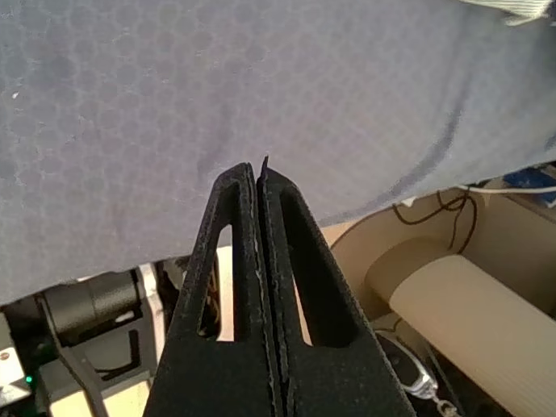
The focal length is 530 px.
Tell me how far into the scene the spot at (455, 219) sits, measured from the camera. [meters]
1.5 m

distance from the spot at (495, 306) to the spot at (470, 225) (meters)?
0.4 m

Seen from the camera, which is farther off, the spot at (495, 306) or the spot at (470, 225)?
The spot at (470, 225)

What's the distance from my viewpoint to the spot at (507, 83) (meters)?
0.3 m

